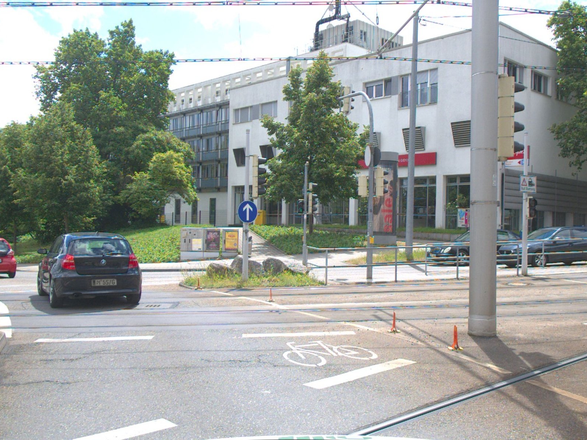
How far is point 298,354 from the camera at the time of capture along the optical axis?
750 centimetres

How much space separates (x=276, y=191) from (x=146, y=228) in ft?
63.2

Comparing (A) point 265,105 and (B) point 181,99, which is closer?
(A) point 265,105

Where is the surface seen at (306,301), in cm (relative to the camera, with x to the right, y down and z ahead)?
(28, 164, 1243)

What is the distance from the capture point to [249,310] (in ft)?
37.6

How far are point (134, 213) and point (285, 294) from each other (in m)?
41.7

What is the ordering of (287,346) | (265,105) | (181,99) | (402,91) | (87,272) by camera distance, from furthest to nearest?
(181,99), (265,105), (402,91), (87,272), (287,346)

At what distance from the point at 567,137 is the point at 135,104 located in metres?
38.5

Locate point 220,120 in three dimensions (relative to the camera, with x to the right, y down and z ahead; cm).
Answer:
(-842, -1096, 6821)

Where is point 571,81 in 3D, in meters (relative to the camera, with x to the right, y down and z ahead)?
(17.98, -8.54, 38.31)

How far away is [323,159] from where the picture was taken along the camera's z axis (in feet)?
107

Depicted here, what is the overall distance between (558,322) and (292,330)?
13.7ft

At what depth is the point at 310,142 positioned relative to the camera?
33.4m

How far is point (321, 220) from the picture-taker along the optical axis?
4664cm

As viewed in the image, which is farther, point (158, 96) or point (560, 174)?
point (158, 96)

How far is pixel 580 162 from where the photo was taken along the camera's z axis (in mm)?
37543

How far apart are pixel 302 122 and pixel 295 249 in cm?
773

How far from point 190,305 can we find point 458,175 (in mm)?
28789

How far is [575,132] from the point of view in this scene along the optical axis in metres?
36.8

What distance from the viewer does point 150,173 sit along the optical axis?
5155 centimetres

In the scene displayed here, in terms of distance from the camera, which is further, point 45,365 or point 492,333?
point 492,333

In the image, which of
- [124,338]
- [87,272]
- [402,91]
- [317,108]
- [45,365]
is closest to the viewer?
[45,365]

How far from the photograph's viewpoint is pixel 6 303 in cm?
1346
